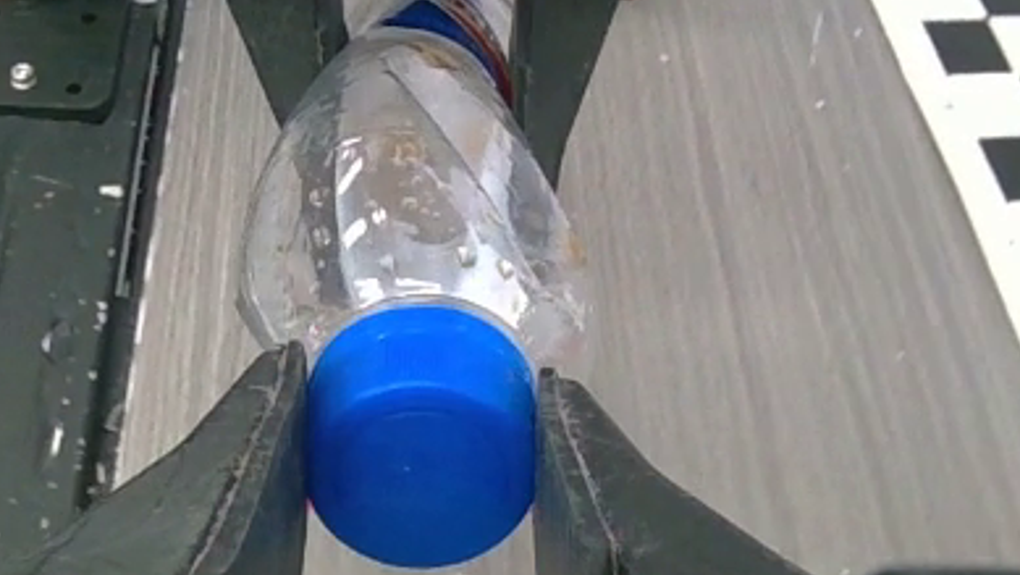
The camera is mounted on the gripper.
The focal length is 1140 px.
Before the grasp: does the bottle seen at (x=412, y=261) fit within a 30 millimeters grip aperture?
no
Depth to the blue cap, please.
133 millimeters.
